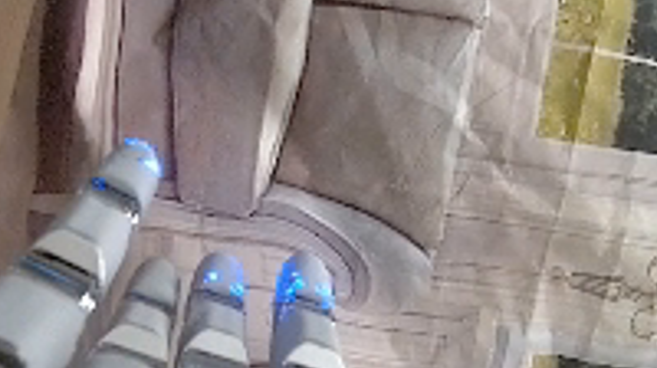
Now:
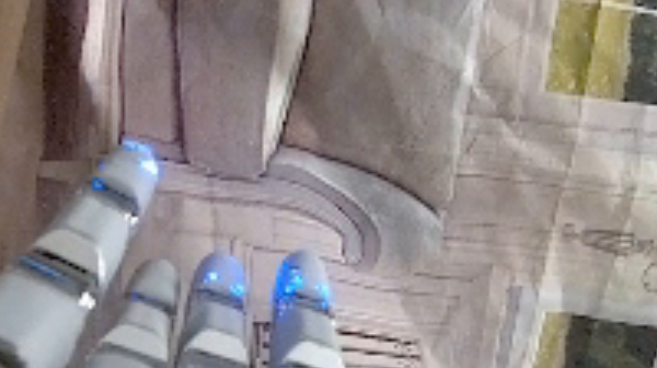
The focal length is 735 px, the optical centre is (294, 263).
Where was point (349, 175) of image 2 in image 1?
[340, 213]
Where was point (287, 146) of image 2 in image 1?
[278, 182]
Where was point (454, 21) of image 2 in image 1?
[447, 64]
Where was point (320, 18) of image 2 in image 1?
[314, 58]
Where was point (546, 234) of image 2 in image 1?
[536, 277]
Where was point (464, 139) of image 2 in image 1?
[455, 181]
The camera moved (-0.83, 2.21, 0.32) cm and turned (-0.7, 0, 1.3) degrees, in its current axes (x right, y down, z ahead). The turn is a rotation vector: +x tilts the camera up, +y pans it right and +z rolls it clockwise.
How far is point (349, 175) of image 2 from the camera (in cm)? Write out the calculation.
Match in image 1: (340, 213)
Lens distortion: small, but non-square pixels can throw off triangulation
Estimated depth ≈ 66.7 cm
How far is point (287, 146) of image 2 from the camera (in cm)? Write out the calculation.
Match in image 1: (278, 182)
Lens distortion: small, but non-square pixels can throw off triangulation
Estimated depth ≈ 65.3 cm
